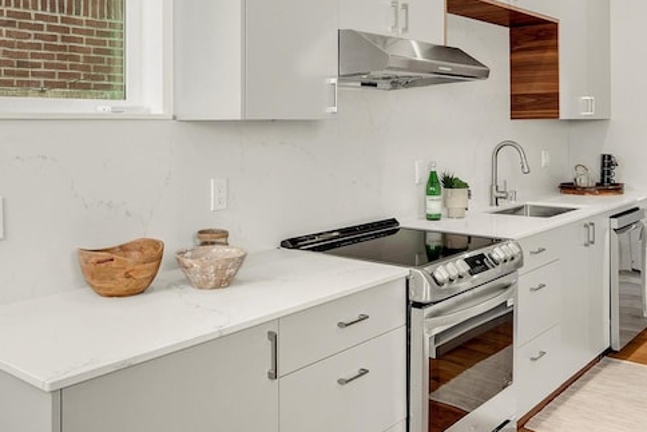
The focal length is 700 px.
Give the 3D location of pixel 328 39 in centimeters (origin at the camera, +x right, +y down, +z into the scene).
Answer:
(2, -61, 241)

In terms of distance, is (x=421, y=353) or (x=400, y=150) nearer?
(x=421, y=353)

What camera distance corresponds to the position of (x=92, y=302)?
1.92 m

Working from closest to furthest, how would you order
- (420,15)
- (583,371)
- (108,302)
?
(108,302), (420,15), (583,371)

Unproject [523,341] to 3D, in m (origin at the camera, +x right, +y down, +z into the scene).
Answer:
(0.87, 0.55, 3.05)

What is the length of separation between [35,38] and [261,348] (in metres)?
1.11

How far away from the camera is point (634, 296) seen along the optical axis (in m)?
4.26

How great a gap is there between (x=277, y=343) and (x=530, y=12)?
2662 mm

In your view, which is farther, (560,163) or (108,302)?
(560,163)

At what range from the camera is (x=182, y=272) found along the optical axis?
221 centimetres

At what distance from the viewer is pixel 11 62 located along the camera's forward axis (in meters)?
1.96

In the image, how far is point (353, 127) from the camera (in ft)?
9.95

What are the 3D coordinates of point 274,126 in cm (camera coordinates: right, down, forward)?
(-18, -34, 264)

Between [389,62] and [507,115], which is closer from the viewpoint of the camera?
[389,62]

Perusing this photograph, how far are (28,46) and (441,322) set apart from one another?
1.53 meters

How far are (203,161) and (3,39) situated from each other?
0.72 meters

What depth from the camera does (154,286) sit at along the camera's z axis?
6.85ft

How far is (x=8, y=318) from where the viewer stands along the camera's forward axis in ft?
5.87

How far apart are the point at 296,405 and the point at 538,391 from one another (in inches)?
68.6

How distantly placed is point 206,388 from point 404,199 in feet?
6.29

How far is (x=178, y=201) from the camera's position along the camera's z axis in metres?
2.33

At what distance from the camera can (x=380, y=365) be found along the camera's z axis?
7.17ft

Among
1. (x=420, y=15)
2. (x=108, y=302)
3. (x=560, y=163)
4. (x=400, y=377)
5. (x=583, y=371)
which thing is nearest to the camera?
(x=108, y=302)
